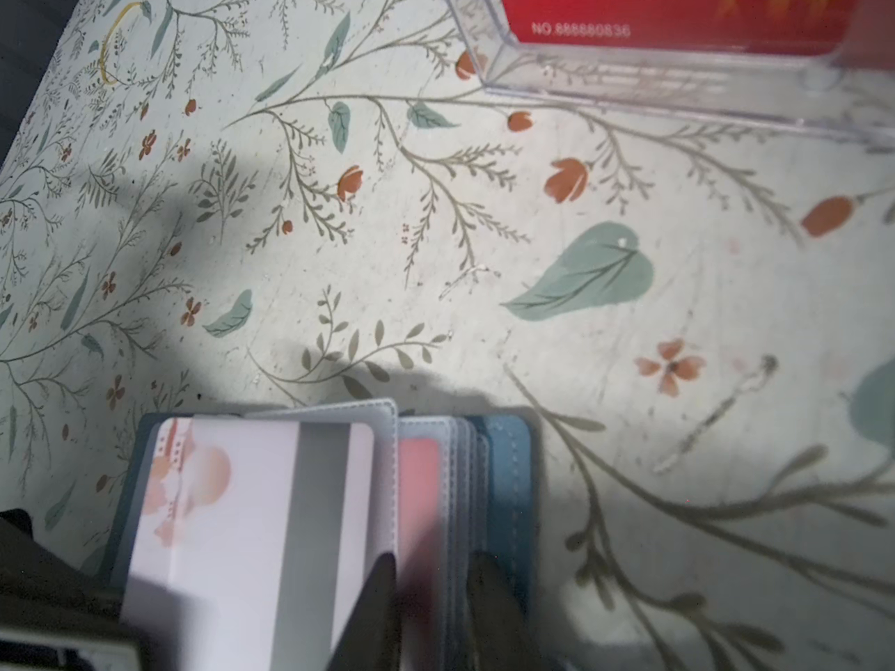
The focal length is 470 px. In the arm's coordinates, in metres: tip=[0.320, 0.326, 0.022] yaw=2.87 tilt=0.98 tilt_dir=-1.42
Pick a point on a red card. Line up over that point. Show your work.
Red card: at (419, 484)
Going straight down, the gripper lands at: (433, 581)
Offset right in the picture ≈ 0.000 m
Offset up in the picture ≈ 0.016 m
Picture right, in the arm's axes = (cos(yaw), sin(yaw)) = (cos(2.87), sin(2.87)) = (-0.963, 0.268)
Picture up, in the arm's axes = (-sin(yaw), cos(yaw)) = (-0.268, -0.963)
Move = offset right * picture right + offset up * picture up = 0.000 * (-0.963, 0.268) + 0.016 * (-0.268, -0.963) = (-0.004, -0.015) m
Target = tip + move = (0.320, 0.326) + (-0.004, -0.015) = (0.316, 0.311) m
Distance to move = sqrt((-0.004)^2 + (-0.015)^2) = 0.016 m
Lined up before the move (within 0.02 m)? 0.016 < 0.02, so yes
